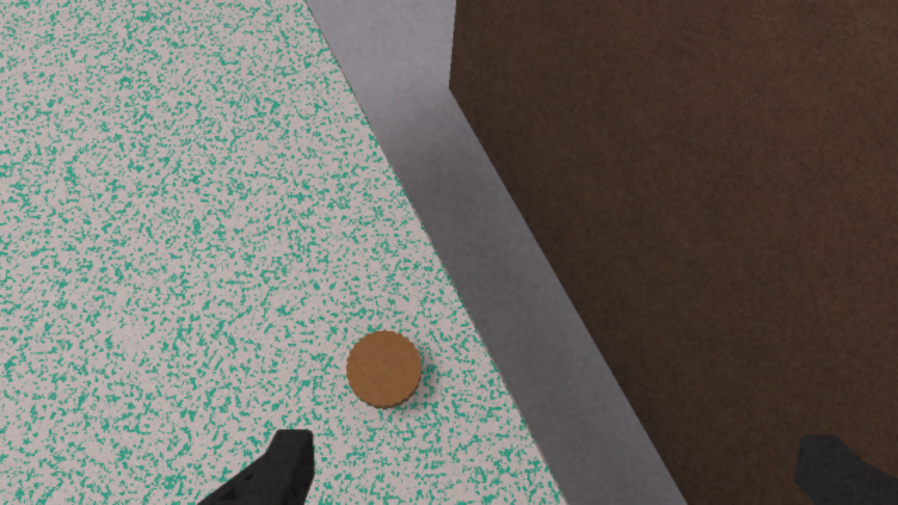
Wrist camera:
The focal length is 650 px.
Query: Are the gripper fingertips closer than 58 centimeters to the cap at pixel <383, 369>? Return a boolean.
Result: true
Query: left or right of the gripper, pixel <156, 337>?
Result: left
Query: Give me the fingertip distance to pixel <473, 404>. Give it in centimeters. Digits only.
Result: 30.3
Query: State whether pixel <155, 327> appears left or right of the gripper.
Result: left
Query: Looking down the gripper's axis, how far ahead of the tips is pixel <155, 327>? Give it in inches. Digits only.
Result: 11.4
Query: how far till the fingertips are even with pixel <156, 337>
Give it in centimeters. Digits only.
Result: 28.5
